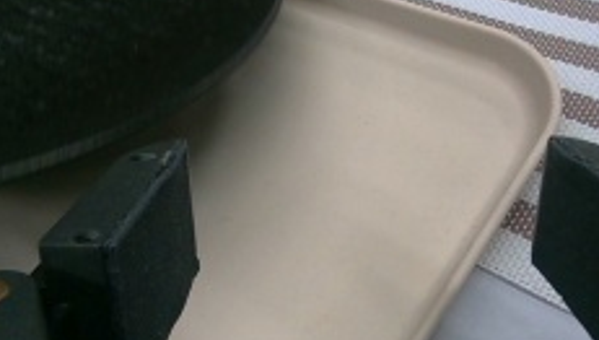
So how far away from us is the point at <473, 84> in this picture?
around 0.189 meters
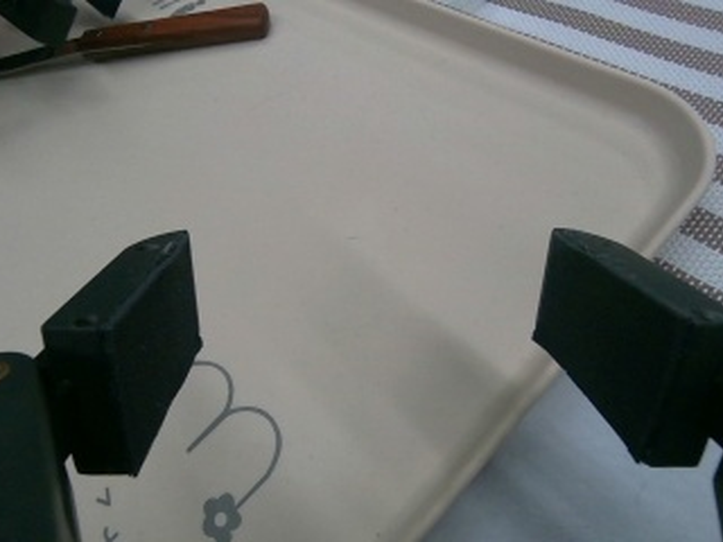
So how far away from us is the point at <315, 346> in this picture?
around 0.147 meters
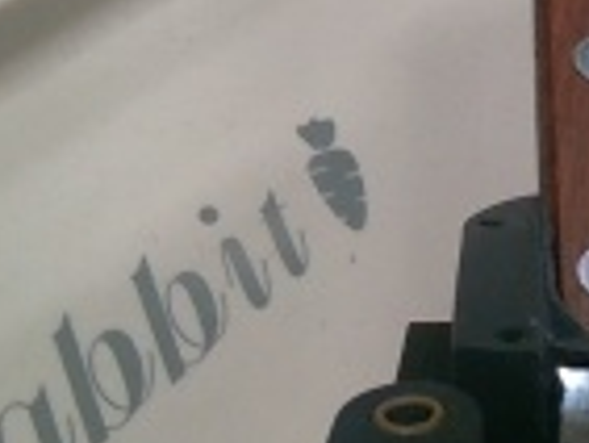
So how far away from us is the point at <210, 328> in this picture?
around 0.141 meters
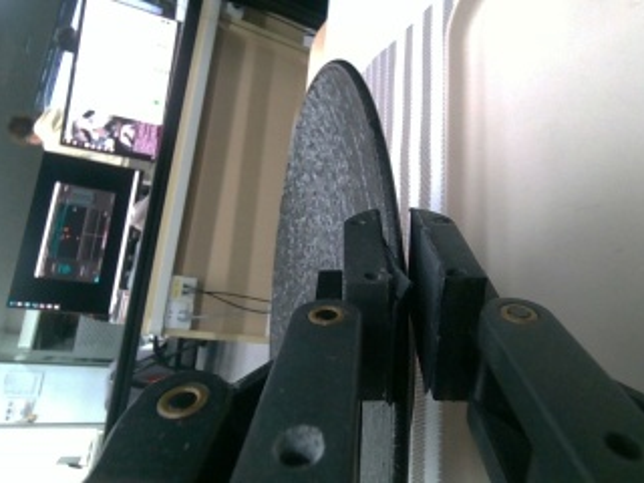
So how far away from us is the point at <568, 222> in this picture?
around 0.180 meters
